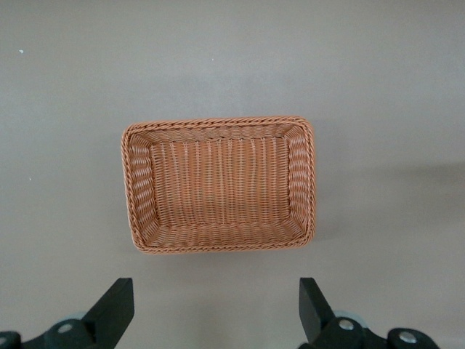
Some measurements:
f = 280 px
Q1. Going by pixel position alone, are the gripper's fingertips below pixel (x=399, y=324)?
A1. no

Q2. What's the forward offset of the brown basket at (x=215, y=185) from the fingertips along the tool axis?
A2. 0.406 m

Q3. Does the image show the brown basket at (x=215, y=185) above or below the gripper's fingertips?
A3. above

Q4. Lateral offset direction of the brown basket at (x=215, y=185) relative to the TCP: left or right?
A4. left

